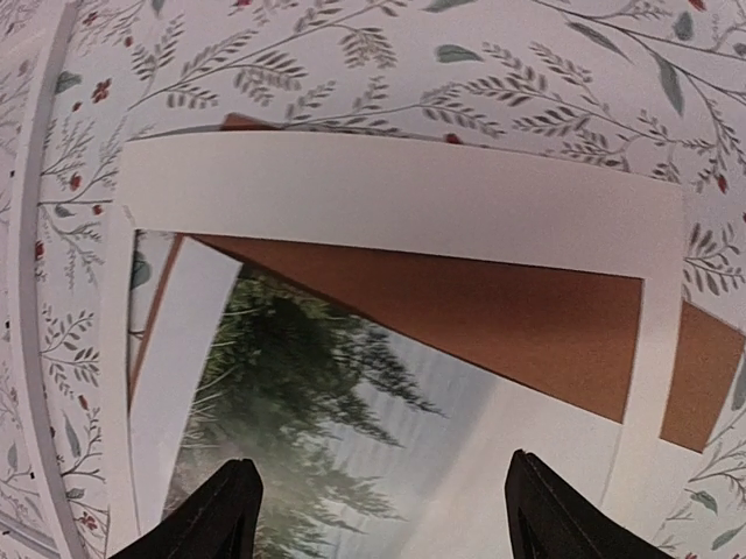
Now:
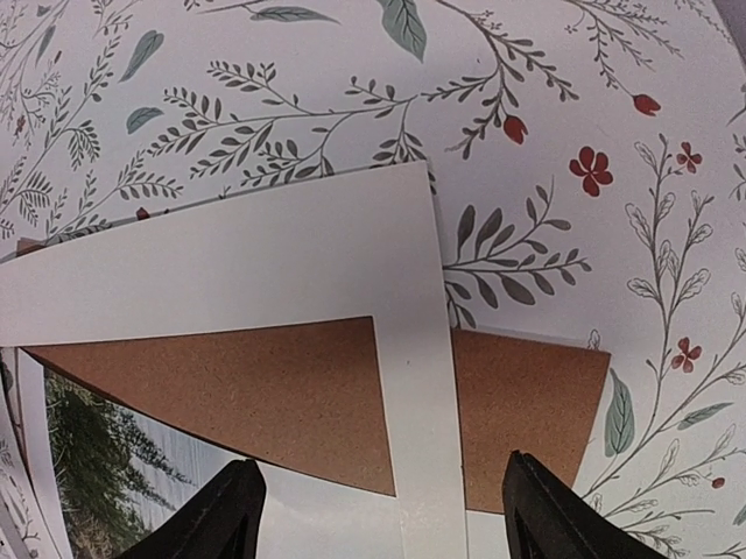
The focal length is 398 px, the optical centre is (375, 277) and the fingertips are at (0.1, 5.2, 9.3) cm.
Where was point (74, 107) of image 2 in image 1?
[351, 8]
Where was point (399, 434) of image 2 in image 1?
[638, 371]
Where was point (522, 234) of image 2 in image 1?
[718, 250]
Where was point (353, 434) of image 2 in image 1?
[608, 368]
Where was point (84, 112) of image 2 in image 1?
[369, 18]
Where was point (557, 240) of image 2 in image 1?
[733, 259]
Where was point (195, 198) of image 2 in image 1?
[517, 146]
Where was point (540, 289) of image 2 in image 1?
[722, 287]
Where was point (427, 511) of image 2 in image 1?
[636, 437]
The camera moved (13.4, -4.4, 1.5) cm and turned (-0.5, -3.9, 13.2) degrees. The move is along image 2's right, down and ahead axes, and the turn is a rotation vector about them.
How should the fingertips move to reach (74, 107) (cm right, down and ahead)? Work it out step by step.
Same point in image 1: (351, 8)
Lens distortion: too large to triangulate
Depth by eye: about 16.2 cm
Right of the camera: about -16.7 cm
Down from the camera: about -9.4 cm
From the fingertips = (right, down, depth) - fingertips = (-16.7, -9.4, 16.2) - (0.1, 5.2, 9.3) = (-16.8, -14.6, 6.9) cm
Between the fingers? no
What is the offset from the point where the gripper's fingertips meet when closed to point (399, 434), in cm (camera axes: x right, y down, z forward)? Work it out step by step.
Same point in image 1: (638, 371)
Lens distortion: too large to triangulate
Depth by eye: about 13.5 cm
Right of the camera: about 0.9 cm
Down from the camera: about 5.6 cm
From the fingertips = (right, down, depth) - fingertips = (0.9, 5.6, 13.5) - (0.1, 5.2, 9.3) = (0.8, 0.4, 4.2) cm
Between the fingers? no
